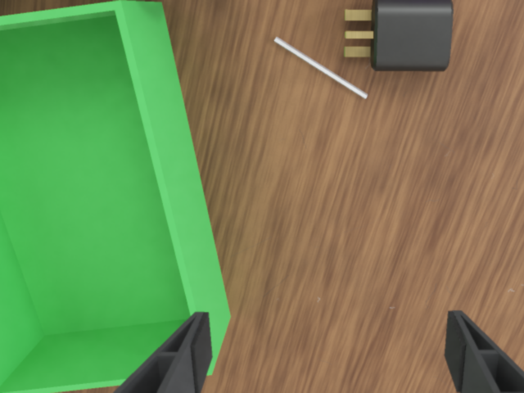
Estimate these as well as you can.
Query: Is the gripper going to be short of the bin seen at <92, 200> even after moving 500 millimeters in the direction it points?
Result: No.
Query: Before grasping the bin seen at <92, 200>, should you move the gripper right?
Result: No.
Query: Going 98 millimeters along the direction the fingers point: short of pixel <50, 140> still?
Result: Yes.
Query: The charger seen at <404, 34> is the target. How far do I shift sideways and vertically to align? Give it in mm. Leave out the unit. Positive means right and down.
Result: 45, -84
